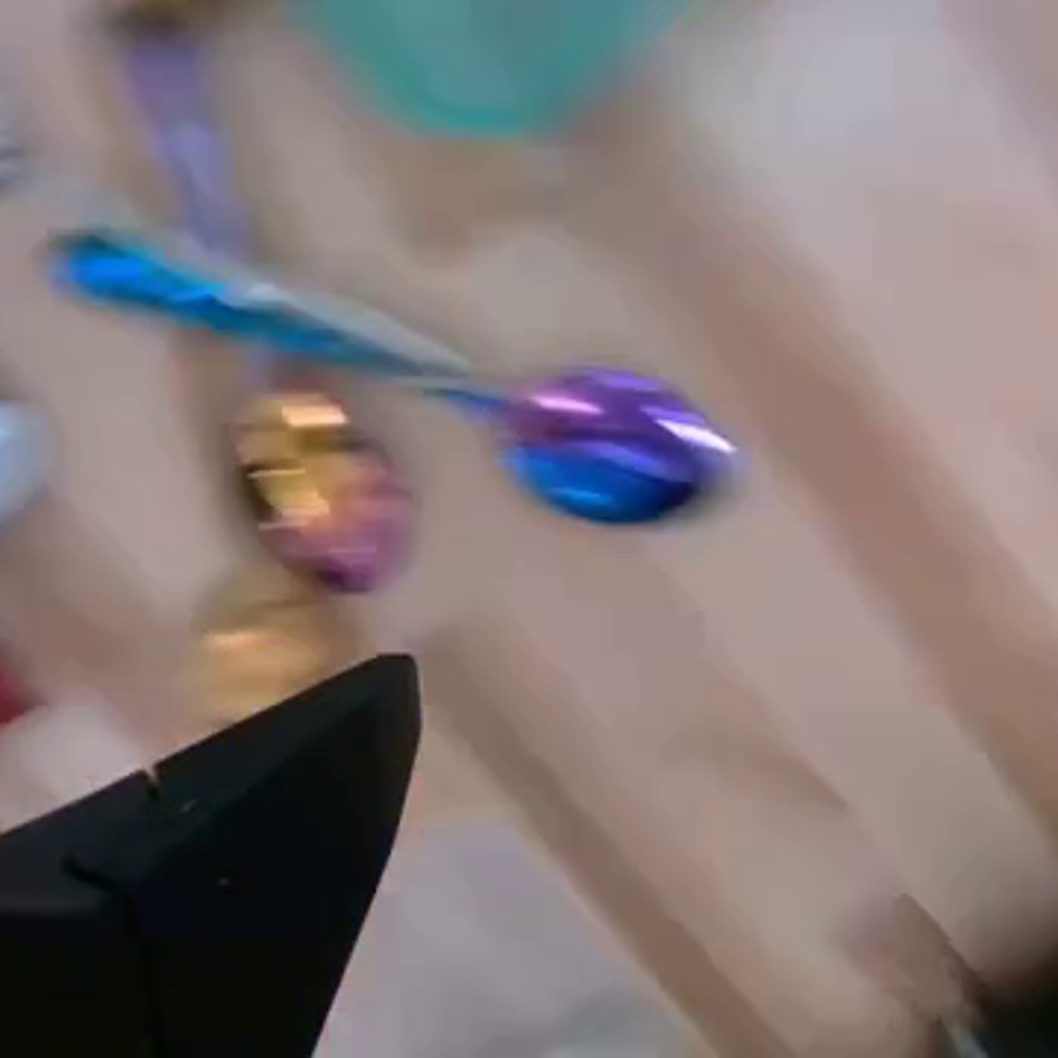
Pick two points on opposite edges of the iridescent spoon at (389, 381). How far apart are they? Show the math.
Actual span ≈ 19.9 cm
Opposite edges: (77, 289), (725, 480)
Span in pixels = √((725 - 77)² + (480 - 289)²) = 676 px
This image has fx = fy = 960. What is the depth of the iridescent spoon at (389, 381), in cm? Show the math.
Distance = focal length · actual span / span in pixels = 960 · 19.9 / 676 = 28.3 cm
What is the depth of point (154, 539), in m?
0.297
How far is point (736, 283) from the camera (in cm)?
27.2
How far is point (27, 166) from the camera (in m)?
0.275
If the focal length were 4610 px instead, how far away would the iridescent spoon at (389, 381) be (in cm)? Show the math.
Distance = focal length · actual span / span in pixels = 4610 · 19.9 / 676 = 135.7 cm
